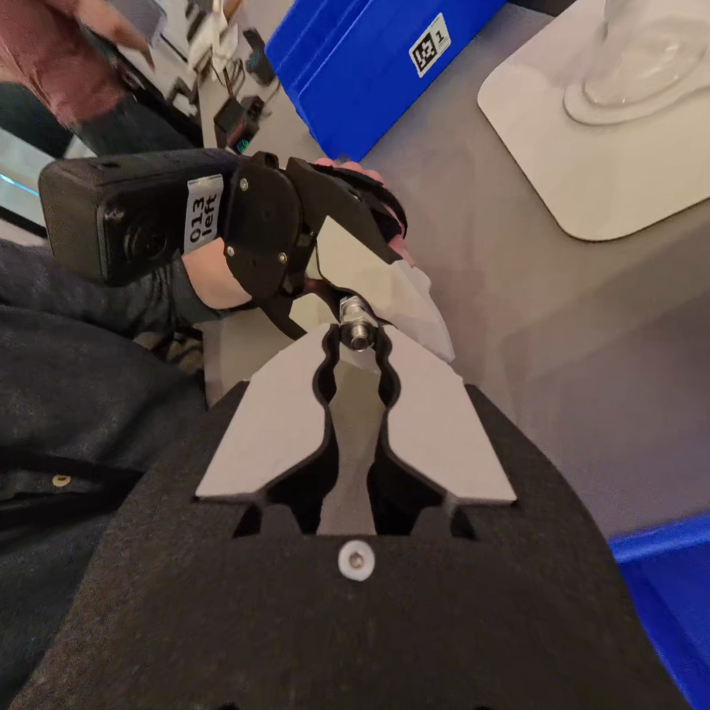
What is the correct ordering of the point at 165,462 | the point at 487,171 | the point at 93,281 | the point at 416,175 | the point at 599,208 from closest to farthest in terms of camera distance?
the point at 165,462 < the point at 93,281 < the point at 599,208 < the point at 487,171 < the point at 416,175

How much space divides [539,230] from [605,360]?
10.7cm

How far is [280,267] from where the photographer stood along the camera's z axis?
16.7cm

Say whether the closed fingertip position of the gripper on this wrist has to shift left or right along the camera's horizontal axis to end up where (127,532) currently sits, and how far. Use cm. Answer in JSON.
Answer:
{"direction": "left", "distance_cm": 4.3}

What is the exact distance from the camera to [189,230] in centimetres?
15.0

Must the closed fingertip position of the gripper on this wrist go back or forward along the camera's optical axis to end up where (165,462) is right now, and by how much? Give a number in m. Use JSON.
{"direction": "back", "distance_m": 0.075}

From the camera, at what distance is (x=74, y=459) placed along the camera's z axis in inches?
10.46

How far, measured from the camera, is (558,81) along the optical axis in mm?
244

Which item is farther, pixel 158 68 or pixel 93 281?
pixel 158 68

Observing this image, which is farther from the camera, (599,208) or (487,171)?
(487,171)

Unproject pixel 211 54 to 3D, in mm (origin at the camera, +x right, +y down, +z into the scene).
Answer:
(-633, -1321, 1312)

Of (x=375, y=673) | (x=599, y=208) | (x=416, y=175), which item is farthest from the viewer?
(x=416, y=175)

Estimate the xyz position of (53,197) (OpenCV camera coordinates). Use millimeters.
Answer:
(-102, -53, 101)

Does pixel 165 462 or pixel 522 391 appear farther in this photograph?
pixel 522 391

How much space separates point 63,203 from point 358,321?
112 millimetres

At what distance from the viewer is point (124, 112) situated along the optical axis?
4.207 feet

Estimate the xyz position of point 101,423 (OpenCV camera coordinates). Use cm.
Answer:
(-25.4, 6.9, 29.8)

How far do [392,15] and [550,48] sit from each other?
0.144 metres

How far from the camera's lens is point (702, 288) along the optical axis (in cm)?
16.3

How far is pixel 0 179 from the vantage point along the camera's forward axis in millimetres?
3633

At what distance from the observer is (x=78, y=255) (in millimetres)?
112

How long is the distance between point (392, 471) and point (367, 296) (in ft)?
0.317

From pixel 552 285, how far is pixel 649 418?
98mm

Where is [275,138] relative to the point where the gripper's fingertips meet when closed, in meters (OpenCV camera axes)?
(-0.151, -0.396, 0.418)

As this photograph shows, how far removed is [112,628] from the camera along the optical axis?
42 millimetres

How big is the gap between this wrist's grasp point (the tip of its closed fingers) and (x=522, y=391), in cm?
13.2
